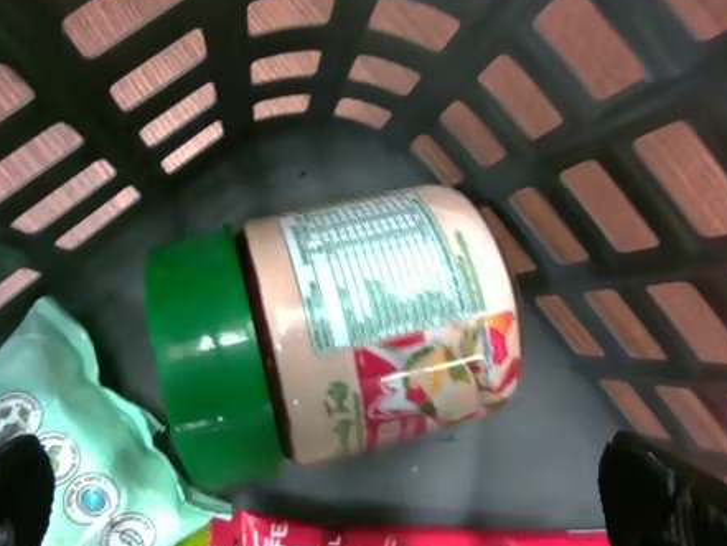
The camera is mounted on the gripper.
Q: Looking at this photo, what's the depth of the surface at (717, 134)? (Unit: cm)
A: 9.6
Q: how far away is the green-lidded jar @ (345, 348) from the camera in this shot
(Unit: cm)
A: 11.2
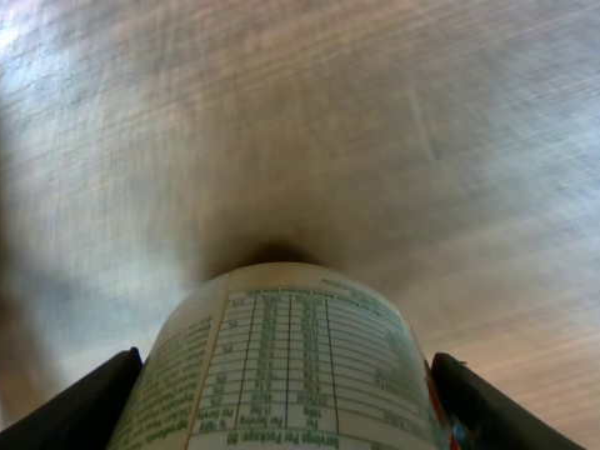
Q: Looking at this photo, what's the depth of the surface at (509, 311)? (Unit: cm)
A: 13.0
Q: how far away is the surface at (433, 381) from the camera in this shot
(Unit: cm)
A: 8.9
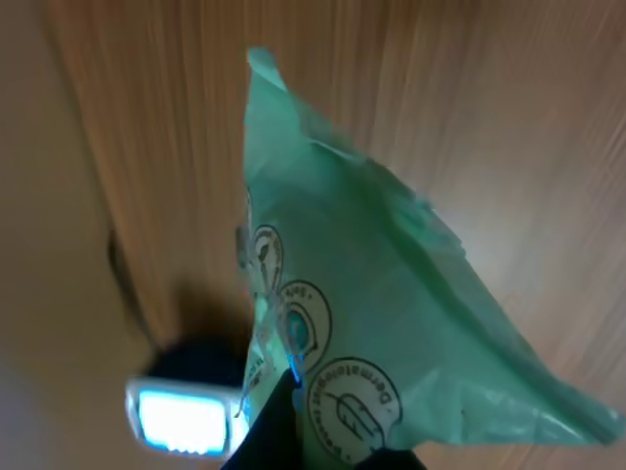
Q: Looking at this photo, what's the depth of the surface at (72, 26)? (Unit: cm)
A: 29.2
Q: how far away is the surface at (436, 84) from the camera in this shot
(Unit: cm)
A: 21.1
